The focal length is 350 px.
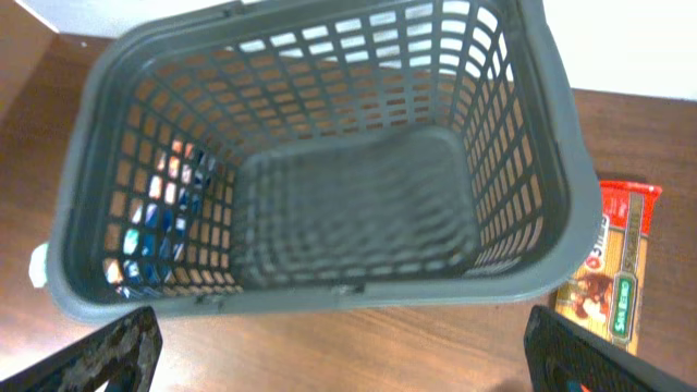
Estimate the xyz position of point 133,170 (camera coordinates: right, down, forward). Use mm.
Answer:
(-229, -27, 380)

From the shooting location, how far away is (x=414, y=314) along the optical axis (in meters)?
0.484

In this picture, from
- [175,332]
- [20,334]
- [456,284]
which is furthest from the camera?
[20,334]

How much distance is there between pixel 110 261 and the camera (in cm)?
34.7

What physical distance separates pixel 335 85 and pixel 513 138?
0.769 ft

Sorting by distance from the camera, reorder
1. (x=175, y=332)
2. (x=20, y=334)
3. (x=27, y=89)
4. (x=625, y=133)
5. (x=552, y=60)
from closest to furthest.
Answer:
1. (x=552, y=60)
2. (x=625, y=133)
3. (x=175, y=332)
4. (x=20, y=334)
5. (x=27, y=89)

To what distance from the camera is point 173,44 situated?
379 millimetres

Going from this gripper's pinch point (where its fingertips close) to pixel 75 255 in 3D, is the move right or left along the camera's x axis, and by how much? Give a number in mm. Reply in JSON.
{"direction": "left", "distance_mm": 239}

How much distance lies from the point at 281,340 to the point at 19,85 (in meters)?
0.884

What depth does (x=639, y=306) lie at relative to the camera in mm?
411

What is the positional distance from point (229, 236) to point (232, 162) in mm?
116

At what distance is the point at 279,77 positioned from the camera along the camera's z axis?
0.440 metres

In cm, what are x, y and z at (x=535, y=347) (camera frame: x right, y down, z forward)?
(4.9, 3.9, 9.0)

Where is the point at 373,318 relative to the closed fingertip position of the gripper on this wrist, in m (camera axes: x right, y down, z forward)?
(0.039, 0.138, 0.400)

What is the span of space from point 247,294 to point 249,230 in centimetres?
30.0

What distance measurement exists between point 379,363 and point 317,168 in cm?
29.6

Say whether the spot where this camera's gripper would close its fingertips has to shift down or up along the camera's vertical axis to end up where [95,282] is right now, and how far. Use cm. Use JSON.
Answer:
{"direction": "down", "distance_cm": 4.3}

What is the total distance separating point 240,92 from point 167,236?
0.202 metres

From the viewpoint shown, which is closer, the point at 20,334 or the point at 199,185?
the point at 199,185

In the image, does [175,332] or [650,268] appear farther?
[175,332]

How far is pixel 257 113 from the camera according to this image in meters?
0.501

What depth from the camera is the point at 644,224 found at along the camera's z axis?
1.421 feet

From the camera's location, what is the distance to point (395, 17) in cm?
36.3

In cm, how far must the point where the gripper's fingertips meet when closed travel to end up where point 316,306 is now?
15.8

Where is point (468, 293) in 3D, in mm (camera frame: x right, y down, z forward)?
(78, 62, 222)

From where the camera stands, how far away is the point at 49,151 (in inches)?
29.43

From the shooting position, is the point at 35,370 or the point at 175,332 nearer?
the point at 35,370
